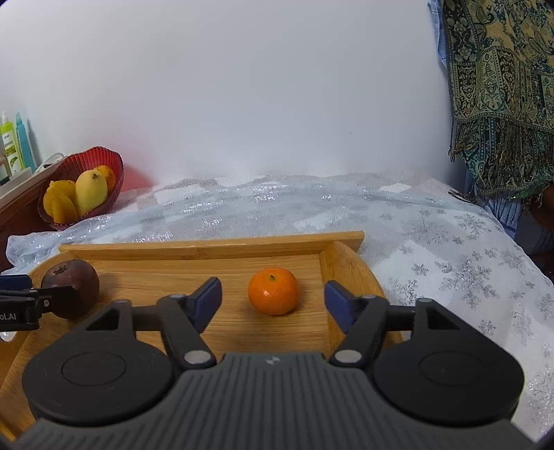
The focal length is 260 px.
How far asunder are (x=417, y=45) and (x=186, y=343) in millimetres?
589

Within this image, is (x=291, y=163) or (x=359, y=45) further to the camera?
(x=291, y=163)

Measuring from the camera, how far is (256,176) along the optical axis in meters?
0.539

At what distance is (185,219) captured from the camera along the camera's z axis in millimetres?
352

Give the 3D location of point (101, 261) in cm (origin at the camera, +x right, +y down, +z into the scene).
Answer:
(-21.0, 4.8, 25.9)

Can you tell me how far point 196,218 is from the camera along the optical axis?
35.2 cm

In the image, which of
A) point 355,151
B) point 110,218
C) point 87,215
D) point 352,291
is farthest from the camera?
point 355,151

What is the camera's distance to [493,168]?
12.47 inches

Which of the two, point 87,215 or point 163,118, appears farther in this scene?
point 163,118

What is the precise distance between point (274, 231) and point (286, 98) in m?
0.297

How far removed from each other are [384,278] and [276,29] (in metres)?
0.460

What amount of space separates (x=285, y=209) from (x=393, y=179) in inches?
9.57

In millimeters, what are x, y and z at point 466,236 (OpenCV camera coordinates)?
(236, 19, 253)

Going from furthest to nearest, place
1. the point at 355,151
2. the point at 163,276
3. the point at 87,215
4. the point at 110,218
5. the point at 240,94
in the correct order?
the point at 355,151 > the point at 240,94 > the point at 87,215 > the point at 110,218 > the point at 163,276

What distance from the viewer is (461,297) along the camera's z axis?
177 millimetres

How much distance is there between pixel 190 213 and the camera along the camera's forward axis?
36.9 centimetres

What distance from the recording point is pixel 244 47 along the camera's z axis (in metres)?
0.412

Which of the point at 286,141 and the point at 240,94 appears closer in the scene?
the point at 240,94

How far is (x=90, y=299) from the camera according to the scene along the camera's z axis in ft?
0.614

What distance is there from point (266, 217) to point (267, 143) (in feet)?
0.772

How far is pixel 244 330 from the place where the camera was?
17.3 centimetres

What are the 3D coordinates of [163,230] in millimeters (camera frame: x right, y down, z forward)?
(-153, 12, 333)

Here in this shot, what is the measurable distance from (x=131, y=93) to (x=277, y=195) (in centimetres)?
41.3
